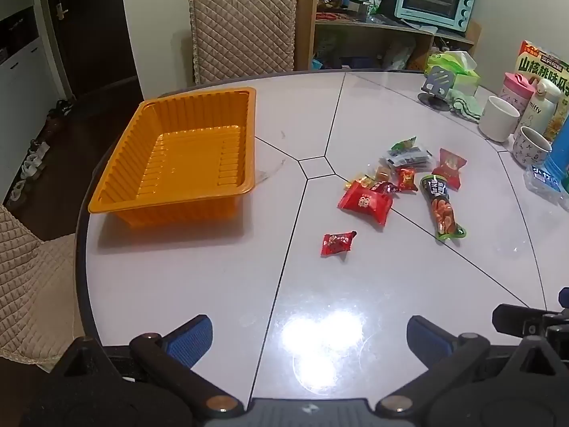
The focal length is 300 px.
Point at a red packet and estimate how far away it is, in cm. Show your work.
Position in the image: (362, 200)
Endpoints: (345, 193), (388, 211)
Size in the image = √((388 − 345)² + (211 − 193)²) = 47 px
Physical size ≈ 6.3 cm
Depth = focal length × physical size ÷ size in the image = 300 × 6.3 ÷ 47 = 40.2 cm
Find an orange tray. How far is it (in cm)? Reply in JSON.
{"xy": [182, 161], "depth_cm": 44.2}
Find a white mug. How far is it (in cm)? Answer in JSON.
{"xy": [498, 121], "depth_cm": 52.1}
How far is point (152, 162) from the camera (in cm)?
43.8
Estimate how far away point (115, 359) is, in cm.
7.5
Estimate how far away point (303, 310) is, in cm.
31.8
